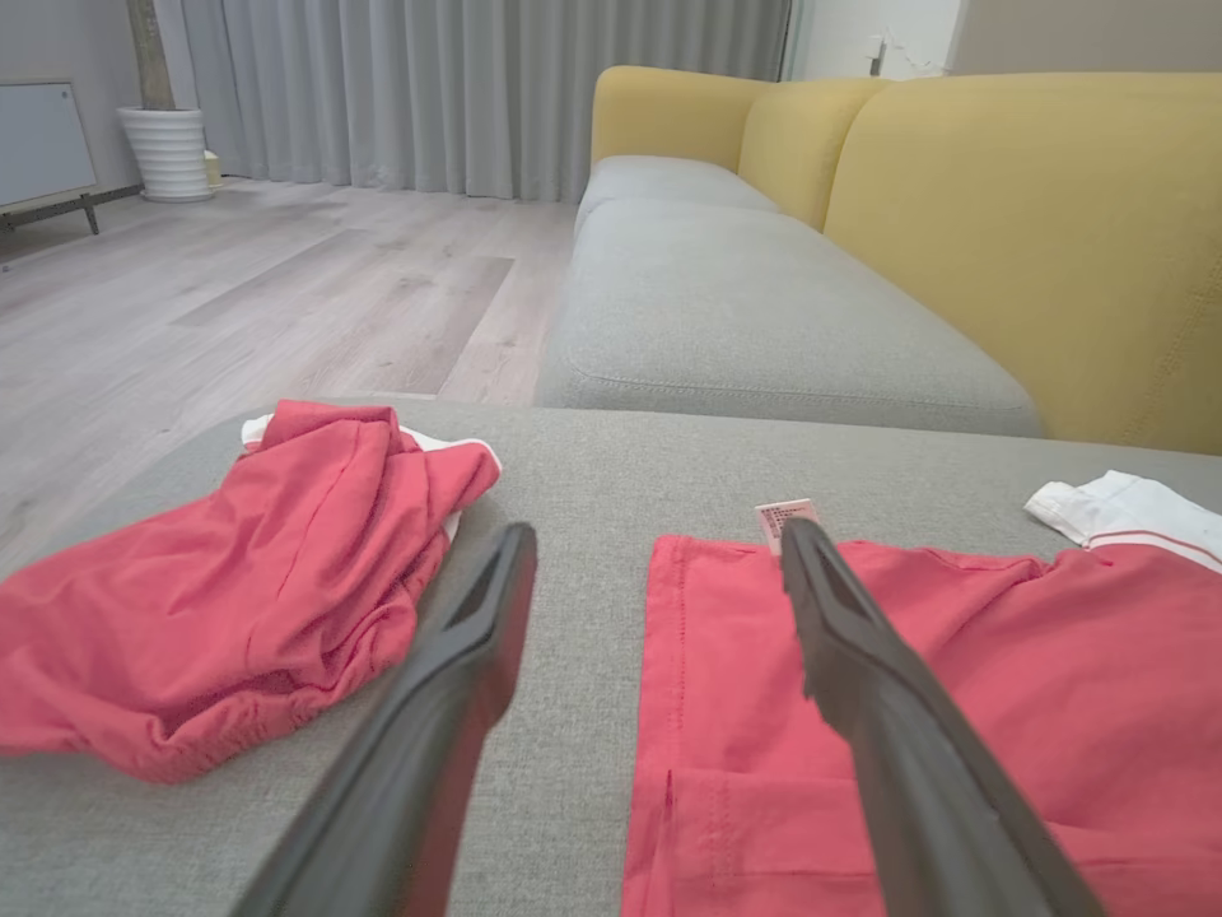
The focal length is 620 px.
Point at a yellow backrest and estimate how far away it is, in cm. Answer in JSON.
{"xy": [1113, 229], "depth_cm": 66.1}
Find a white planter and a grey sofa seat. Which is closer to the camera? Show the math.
White planter: at (168, 153), depth ≈ 261.7 cm
Grey sofa seat: at (730, 317), depth ≈ 72.6 cm
Depths: 72.6 < 261.7
Closer to the camera: grey sofa seat
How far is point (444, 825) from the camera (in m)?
0.066
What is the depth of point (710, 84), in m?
2.536
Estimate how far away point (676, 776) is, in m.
0.196
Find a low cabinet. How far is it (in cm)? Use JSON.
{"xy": [5, 142], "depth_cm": 172.8}
